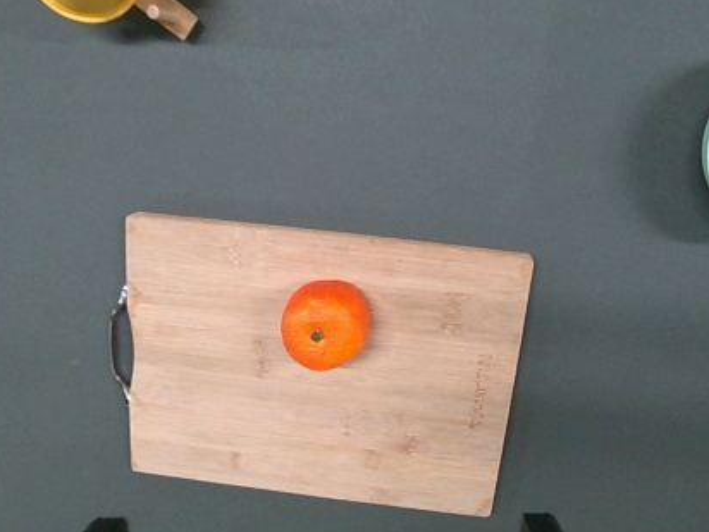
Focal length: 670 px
Check whether the orange measures more than 8.7 cm from side to side. Reply YES or NO.
=> NO
How far into the scene is the orange, counting from the camera? I need it in cm. A rough figure will do.
=> 50 cm
